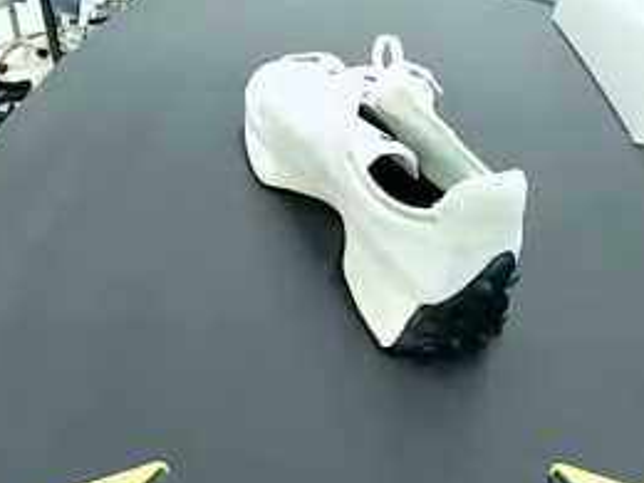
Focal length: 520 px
depth reading for the surface at 352,30 (cm) ... 63
depth reading for the surface at 565,439 (cm) ... 26
depth reading for the surface at 635,45 (cm) ... 48
depth reading for the surface at 48,375 (cm) ... 28
depth reading for the surface at 291,375 (cm) ... 29
depth reading for the surface at 239,149 (cm) ... 44
measured depth of the surface at 447,85 (cm) ... 54
distance the surface at 48,375 to the surface at 565,439 (cm) ... 31
